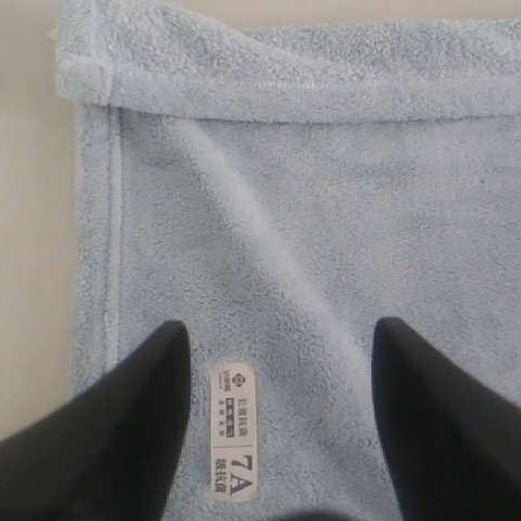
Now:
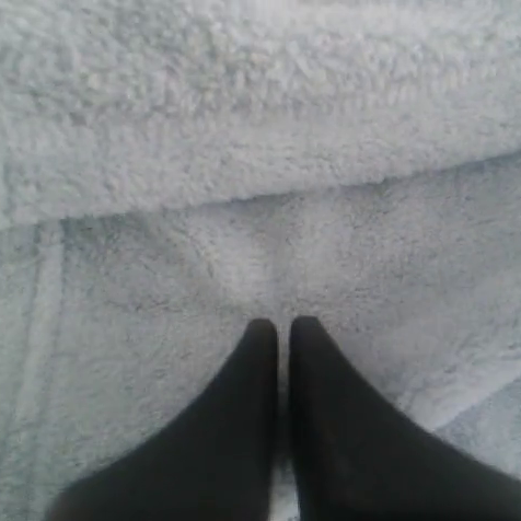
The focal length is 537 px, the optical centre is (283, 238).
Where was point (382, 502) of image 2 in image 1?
on the gripper
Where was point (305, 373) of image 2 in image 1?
on the gripper
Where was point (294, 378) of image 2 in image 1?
on the gripper
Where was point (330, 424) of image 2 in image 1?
on the gripper
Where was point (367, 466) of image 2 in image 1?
on the gripper
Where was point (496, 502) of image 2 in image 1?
on the gripper
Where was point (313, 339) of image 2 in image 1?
on the gripper
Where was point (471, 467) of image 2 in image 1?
on the gripper
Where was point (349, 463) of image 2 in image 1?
on the gripper
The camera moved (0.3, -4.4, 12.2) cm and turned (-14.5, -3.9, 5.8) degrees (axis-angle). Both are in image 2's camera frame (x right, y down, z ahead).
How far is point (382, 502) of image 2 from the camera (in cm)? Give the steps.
Match in image 1: it moves with the camera, so can't triangulate
Estimated depth: about 5.2 cm
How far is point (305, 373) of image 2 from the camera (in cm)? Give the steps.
Match in image 1: it moves with the camera, so can't triangulate
Estimated depth: about 9.1 cm
